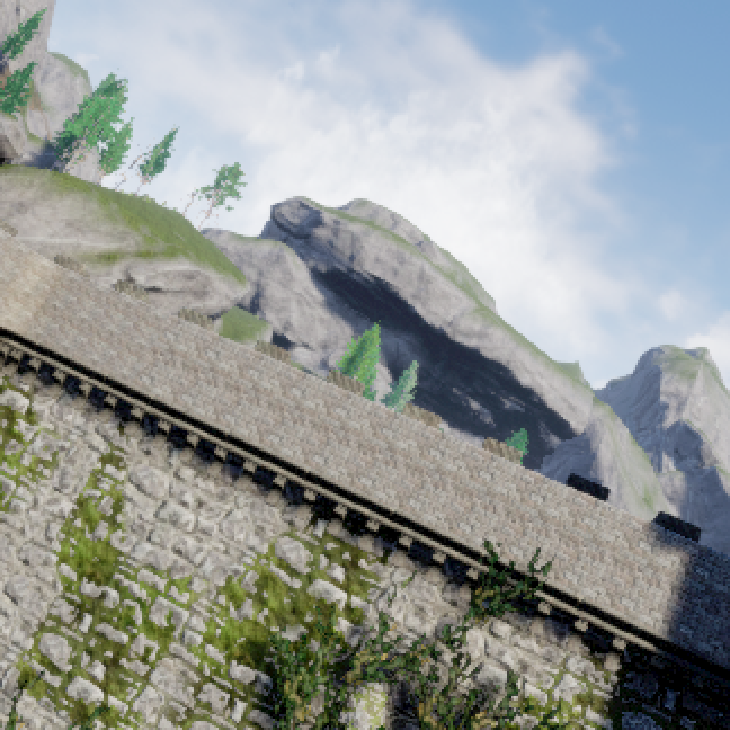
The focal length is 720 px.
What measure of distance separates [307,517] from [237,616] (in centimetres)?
320

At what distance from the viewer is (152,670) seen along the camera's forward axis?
21169 mm

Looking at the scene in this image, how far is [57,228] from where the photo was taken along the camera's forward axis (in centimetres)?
6114

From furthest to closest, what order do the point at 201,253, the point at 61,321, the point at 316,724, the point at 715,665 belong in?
the point at 201,253 > the point at 61,321 > the point at 316,724 > the point at 715,665

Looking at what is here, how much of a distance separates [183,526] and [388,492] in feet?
20.1

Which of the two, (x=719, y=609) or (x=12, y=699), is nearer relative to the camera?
(x=719, y=609)

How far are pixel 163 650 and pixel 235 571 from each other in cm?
275

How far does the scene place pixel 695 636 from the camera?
62.1 feet

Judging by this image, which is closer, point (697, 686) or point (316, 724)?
point (697, 686)

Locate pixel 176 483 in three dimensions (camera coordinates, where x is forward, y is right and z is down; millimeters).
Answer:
(22312, -5550, 3328)

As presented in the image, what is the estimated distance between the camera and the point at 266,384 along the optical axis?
72.6ft

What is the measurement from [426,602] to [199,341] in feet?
33.4

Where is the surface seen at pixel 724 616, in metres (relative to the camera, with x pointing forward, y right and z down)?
(18.92, 9.15, 6.21)

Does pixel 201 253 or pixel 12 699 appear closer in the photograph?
pixel 12 699

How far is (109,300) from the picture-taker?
23559 mm

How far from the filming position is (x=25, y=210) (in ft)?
199

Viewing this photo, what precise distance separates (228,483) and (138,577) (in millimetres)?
3546

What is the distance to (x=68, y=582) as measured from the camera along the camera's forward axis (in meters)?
22.1

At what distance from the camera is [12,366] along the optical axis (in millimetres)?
23892

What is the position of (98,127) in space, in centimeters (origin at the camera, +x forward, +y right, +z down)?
(7532, -2839, -2573)

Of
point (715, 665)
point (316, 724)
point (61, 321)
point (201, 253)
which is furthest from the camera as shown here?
point (201, 253)

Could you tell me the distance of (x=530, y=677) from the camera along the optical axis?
19.7 meters

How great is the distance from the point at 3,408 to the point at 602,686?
19319 mm
